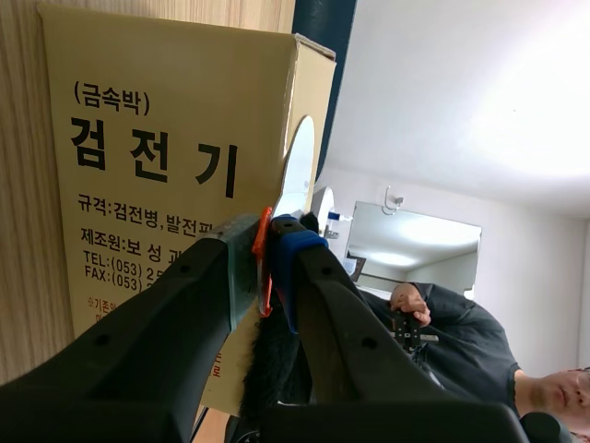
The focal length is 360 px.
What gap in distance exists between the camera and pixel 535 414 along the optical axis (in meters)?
0.81

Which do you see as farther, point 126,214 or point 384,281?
point 384,281

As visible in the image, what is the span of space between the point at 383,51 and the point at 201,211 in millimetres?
1521

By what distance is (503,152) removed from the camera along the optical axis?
192.5 centimetres

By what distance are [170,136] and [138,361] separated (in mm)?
97

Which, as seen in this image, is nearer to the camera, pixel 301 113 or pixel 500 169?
pixel 301 113

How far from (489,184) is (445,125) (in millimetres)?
712

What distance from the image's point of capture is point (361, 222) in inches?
110.12

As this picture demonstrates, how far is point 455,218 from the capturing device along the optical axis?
8.299 ft

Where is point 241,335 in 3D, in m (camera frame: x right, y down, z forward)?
(-0.026, 0.051, 0.158)

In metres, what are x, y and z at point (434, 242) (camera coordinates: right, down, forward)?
(1.019, 0.175, 2.741)

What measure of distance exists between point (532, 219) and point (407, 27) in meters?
1.78

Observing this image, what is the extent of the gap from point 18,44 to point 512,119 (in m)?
1.90

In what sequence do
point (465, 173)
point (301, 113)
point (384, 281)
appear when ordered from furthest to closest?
point (384, 281), point (465, 173), point (301, 113)

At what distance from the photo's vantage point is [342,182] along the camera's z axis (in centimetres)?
271.2

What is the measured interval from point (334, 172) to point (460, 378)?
194.6 cm

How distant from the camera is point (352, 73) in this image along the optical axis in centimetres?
164.0

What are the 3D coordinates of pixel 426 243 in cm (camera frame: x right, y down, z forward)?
(96.5, 18.3, 276.7)

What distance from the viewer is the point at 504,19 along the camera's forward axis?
46.21 inches

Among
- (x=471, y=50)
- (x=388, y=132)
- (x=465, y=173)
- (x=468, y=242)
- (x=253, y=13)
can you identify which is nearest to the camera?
(x=253, y=13)

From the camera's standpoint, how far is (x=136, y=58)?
0.427ft

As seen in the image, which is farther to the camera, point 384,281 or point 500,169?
point 384,281

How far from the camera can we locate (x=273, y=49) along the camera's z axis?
119mm
